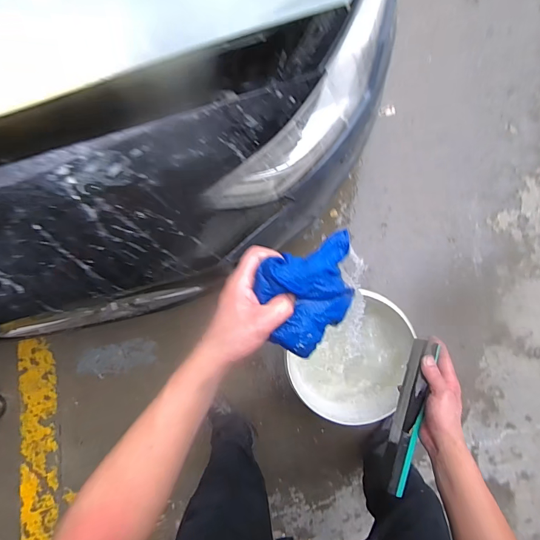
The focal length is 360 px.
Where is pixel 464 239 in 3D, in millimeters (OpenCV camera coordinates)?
(644, -101, 1158)

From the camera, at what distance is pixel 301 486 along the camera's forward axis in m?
1.198

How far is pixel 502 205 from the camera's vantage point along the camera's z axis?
1169 millimetres

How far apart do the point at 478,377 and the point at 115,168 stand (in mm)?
1179

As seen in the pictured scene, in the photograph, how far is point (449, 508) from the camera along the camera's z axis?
0.443 m

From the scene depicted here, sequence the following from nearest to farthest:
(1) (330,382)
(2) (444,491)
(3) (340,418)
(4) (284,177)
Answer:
(2) (444,491) → (4) (284,177) → (3) (340,418) → (1) (330,382)

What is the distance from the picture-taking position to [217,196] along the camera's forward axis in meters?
0.566

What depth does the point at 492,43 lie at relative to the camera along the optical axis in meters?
1.240

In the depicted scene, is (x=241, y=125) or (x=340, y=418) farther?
(x=340, y=418)

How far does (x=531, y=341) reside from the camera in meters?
1.121

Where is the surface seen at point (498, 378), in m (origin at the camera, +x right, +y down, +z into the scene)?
(0.738, 0.351, 1.112)

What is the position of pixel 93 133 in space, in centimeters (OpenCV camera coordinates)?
(-23.5, -18.3, 50.1)

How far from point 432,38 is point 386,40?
719 millimetres

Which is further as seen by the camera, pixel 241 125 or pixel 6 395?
pixel 6 395

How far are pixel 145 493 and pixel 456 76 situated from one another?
1.452 m

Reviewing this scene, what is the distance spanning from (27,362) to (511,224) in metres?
1.761

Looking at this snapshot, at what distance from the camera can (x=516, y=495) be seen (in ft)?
3.589

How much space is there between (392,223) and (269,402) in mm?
743

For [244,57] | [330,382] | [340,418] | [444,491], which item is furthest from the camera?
[330,382]

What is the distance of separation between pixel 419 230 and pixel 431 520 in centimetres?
84.4

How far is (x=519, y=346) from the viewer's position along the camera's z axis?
3.676 ft

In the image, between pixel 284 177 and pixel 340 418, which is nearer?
pixel 284 177

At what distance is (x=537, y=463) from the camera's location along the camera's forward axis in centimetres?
109.4
